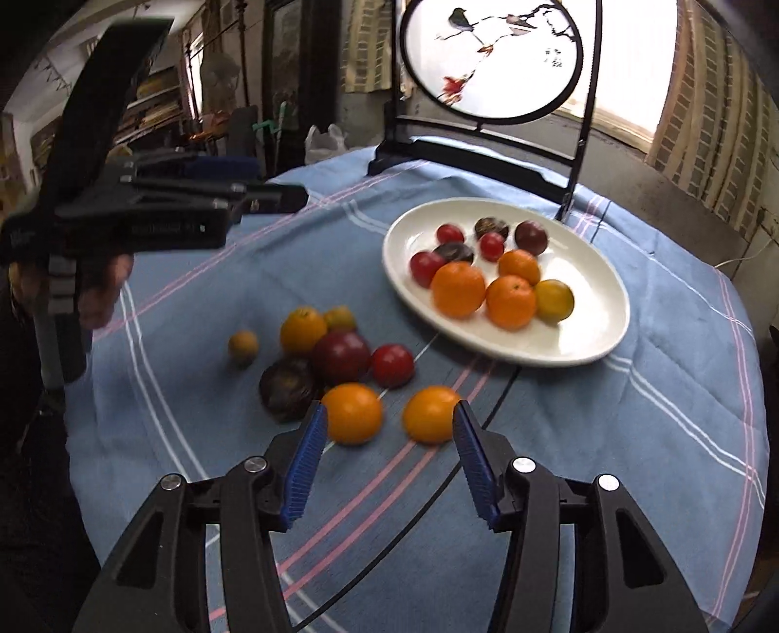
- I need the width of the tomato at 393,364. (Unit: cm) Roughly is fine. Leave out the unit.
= 3
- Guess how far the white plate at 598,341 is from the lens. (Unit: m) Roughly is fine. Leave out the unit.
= 0.21
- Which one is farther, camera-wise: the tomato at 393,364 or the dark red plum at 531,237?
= dark red plum
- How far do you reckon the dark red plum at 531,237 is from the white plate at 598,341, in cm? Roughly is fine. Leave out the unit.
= 14
